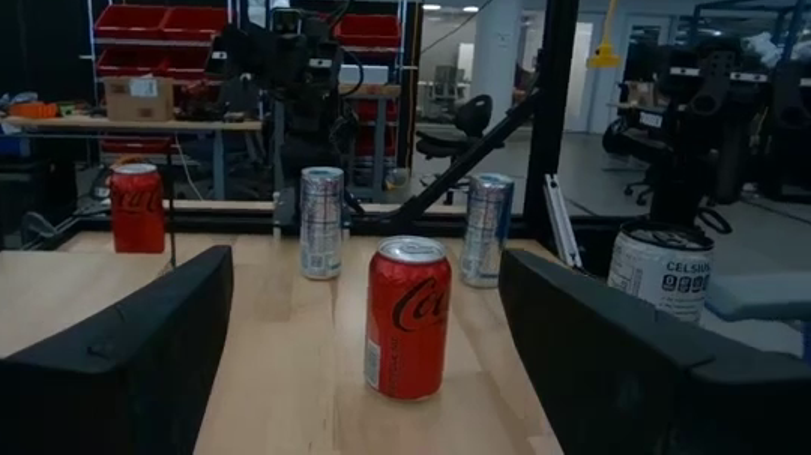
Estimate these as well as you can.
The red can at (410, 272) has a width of 2.4 in.
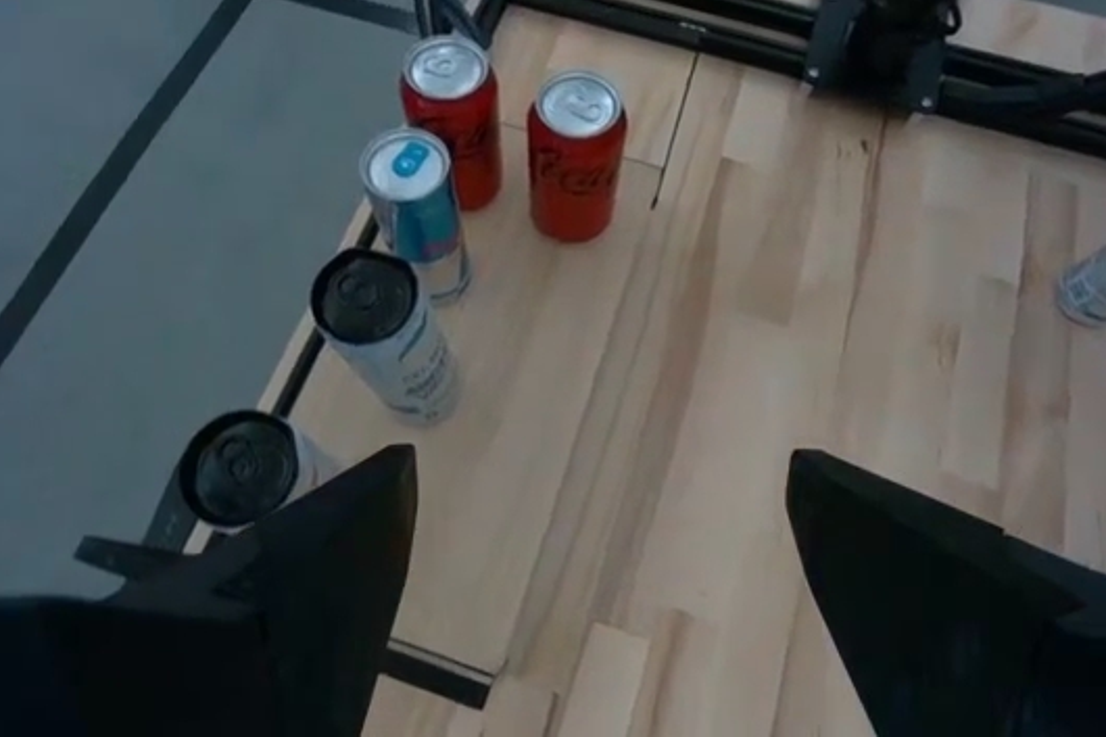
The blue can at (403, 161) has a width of 2.0 in.
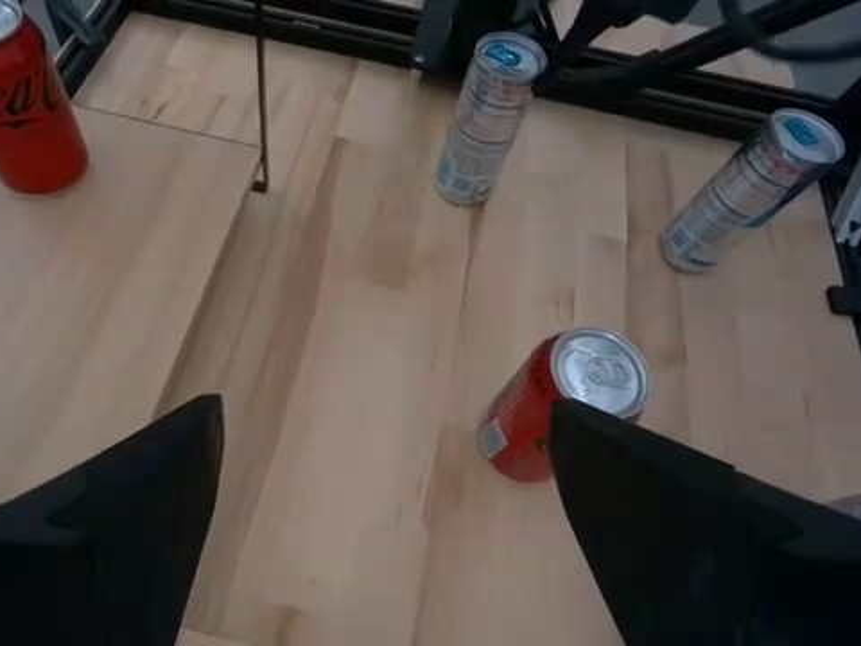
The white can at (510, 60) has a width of 2.0 in.
